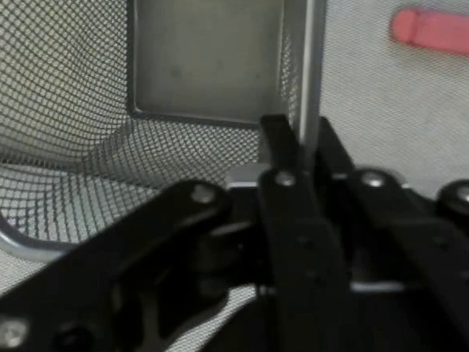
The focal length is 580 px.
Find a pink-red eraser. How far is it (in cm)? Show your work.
Pixel: (450, 33)
Opposite edges: (446, 51), (453, 14)
Span in the image = √((453 - 446)² + (51 - 14)²) = 38 px
Physical span ≈ 2.0 cm
Depth = focal length × physical span / span in the image = 580 × 2.0 / 38 = 30.5 cm
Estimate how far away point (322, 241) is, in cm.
9.8
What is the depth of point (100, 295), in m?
0.091
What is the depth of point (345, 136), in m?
0.351
